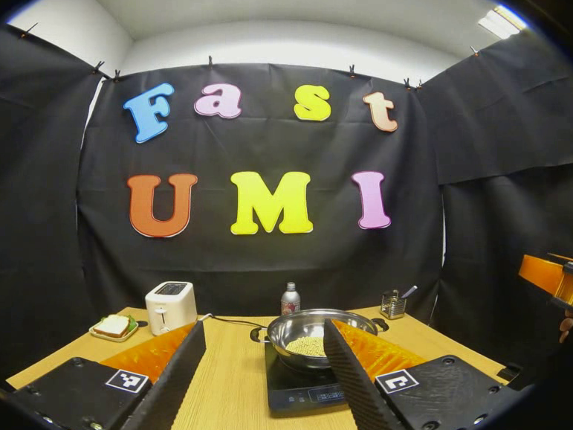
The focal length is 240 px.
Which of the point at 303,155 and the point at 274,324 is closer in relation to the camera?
the point at 274,324

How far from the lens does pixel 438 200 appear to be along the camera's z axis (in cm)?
107.3

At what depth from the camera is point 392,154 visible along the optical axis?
109.5 cm

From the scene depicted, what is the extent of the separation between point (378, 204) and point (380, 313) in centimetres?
55.6

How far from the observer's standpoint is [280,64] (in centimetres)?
110.3

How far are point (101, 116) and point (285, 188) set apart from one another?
107.3 centimetres

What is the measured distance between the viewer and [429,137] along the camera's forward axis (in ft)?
3.686

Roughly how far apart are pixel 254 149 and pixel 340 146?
0.410m

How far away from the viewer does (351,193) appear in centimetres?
105.0

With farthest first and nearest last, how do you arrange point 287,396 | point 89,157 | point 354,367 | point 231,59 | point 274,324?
point 231,59, point 89,157, point 274,324, point 287,396, point 354,367

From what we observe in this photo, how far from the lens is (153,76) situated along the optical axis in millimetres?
958

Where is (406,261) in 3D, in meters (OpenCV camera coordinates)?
(0.587, 0.250, 1.036)

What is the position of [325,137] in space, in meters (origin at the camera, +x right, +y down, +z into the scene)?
(0.196, -0.431, 1.098)

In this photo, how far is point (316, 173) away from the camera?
106.0cm

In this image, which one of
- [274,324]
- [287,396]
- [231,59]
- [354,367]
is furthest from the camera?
[231,59]

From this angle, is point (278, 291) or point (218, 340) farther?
point (278, 291)

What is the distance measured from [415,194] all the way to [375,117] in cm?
51.5

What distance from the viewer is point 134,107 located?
910 millimetres

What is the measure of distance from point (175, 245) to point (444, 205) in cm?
132.5

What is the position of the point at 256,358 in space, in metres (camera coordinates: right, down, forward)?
(-0.074, 0.426, 0.515)

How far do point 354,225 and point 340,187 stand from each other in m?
0.205

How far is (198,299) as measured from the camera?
0.878 m
